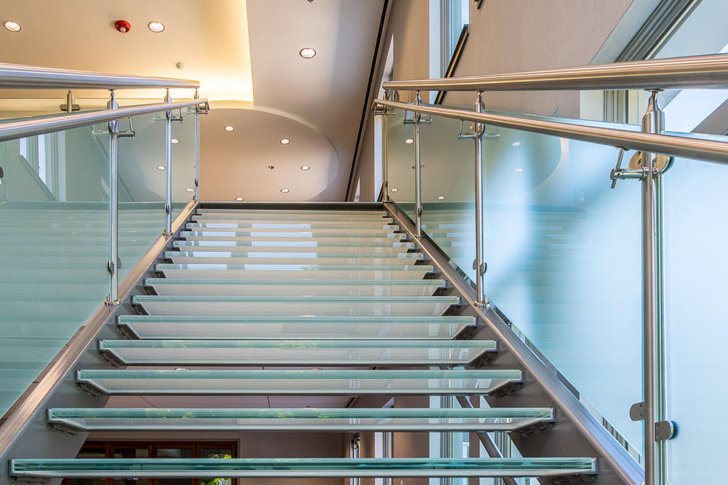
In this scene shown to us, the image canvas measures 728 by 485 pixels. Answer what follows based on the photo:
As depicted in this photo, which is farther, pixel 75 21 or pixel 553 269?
pixel 75 21

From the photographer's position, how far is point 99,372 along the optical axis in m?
2.53

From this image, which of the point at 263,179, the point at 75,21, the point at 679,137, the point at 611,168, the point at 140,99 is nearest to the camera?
the point at 679,137

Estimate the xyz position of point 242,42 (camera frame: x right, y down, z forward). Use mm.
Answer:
(-1526, -2513, 10293)

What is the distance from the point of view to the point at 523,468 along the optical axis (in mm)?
2005

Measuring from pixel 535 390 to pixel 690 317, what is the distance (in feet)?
2.87

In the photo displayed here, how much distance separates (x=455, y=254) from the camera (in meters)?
3.68

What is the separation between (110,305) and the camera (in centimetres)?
305

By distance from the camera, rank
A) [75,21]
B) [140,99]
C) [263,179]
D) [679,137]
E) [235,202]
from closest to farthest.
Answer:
1. [679,137]
2. [235,202]
3. [75,21]
4. [140,99]
5. [263,179]

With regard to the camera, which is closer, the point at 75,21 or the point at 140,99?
the point at 75,21

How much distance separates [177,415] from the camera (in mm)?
2353

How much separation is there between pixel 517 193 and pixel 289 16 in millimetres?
6612

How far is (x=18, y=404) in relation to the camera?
7.09 ft

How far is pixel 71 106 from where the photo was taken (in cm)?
292

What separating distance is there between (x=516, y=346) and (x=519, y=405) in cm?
21

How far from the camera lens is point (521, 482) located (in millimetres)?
3814

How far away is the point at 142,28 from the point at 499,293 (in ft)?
25.2

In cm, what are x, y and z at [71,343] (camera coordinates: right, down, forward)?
(-93, 32, 261)

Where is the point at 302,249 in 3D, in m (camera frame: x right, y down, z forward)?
(-0.35, 0.04, 4.67)

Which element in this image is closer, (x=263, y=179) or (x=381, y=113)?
(x=381, y=113)

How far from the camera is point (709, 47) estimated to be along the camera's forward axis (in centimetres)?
252

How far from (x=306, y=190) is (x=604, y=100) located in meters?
15.0

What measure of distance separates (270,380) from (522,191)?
1024 millimetres
